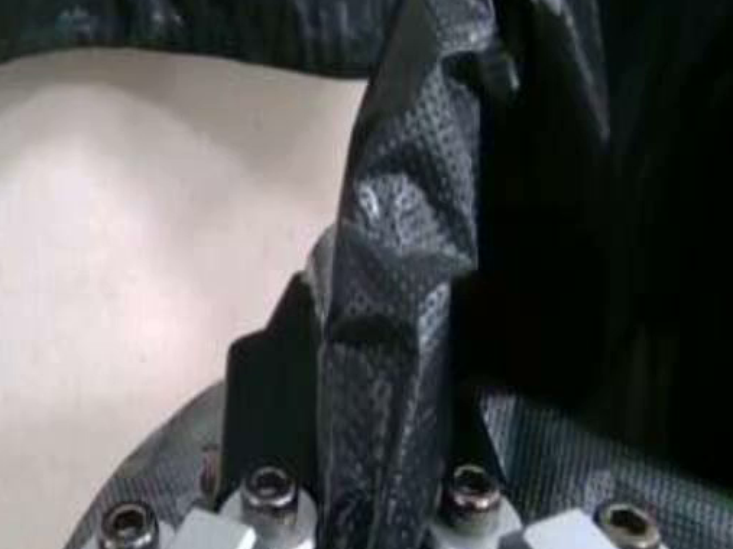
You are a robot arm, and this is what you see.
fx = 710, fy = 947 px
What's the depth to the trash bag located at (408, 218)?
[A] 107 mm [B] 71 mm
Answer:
A
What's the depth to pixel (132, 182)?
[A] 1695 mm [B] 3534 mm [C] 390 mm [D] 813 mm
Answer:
C
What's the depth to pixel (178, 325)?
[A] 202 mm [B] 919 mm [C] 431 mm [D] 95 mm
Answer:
C
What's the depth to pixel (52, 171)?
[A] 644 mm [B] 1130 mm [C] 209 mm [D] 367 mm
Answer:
D
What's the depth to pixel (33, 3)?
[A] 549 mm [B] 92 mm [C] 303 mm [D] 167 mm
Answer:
C
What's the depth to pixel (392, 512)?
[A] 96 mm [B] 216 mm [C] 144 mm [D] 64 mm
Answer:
A
